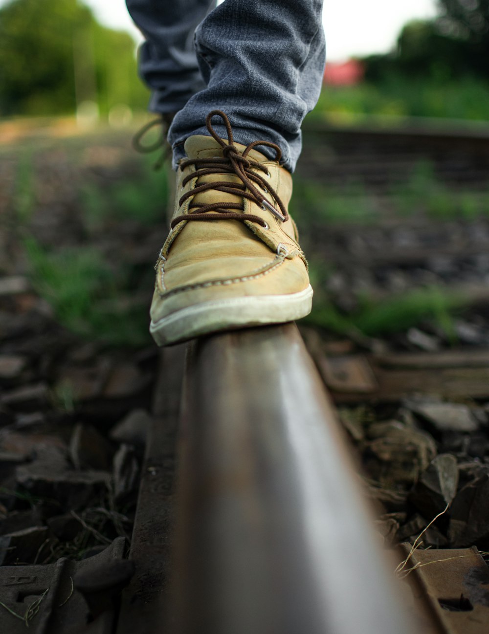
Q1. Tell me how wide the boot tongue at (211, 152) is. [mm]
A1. Around 61 mm, I'd say.

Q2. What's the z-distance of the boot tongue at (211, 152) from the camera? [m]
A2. Looks like 0.578 m.

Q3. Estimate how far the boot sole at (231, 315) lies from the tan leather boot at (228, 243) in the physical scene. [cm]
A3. The distance is about 7.3 cm.

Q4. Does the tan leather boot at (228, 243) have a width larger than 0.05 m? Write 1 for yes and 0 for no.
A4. 1

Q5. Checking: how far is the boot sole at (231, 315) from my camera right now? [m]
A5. About 0.460 m.

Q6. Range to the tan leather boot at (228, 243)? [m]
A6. It's roughly 0.514 m from the lens.

